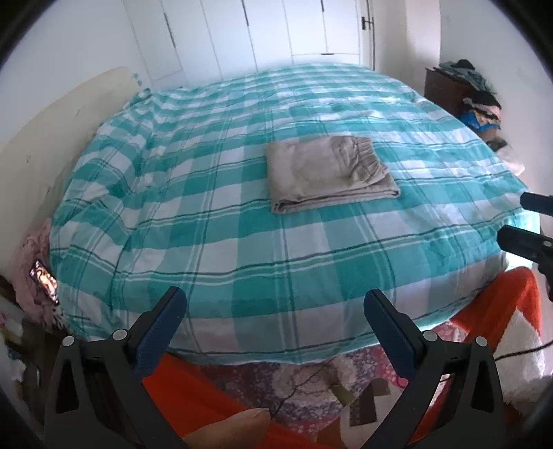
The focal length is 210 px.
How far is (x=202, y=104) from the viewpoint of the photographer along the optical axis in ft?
3.342

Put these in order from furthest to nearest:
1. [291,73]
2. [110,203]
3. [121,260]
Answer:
[291,73] → [110,203] → [121,260]

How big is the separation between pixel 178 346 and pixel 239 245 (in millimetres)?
233

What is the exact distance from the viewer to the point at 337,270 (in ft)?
1.105

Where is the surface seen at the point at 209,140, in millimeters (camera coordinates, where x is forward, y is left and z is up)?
(700, 231, 318)

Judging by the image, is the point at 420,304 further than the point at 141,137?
No

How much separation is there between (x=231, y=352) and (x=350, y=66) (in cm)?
185.9

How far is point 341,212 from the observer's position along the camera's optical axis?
42.5 centimetres

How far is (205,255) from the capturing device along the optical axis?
0.407 metres

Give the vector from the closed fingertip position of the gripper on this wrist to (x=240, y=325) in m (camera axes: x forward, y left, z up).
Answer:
(0.174, 0.052, -0.116)

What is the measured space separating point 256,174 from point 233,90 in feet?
2.970

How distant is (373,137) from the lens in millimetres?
577

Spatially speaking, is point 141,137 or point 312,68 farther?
point 312,68

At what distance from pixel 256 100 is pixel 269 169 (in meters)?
0.618

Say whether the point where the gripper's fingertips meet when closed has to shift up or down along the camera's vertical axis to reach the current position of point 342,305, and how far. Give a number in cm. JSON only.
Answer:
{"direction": "down", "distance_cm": 8.2}

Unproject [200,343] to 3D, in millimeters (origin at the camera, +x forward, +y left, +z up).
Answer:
(307, 123, -194)

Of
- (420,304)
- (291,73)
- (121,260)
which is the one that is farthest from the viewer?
(291,73)

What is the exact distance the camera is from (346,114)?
26.90 inches

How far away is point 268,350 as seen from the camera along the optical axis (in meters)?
0.303

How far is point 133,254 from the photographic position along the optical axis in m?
0.429

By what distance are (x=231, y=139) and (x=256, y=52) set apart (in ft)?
5.783

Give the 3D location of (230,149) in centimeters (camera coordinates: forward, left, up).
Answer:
(63.7, 14.0, 25.2)

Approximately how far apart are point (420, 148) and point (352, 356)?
0.737 meters

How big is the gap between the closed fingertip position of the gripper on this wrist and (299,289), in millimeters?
210

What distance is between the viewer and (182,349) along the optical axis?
12.43 inches

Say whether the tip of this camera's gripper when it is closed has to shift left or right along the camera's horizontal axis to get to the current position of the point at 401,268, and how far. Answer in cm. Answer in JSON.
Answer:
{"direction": "right", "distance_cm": 21.9}
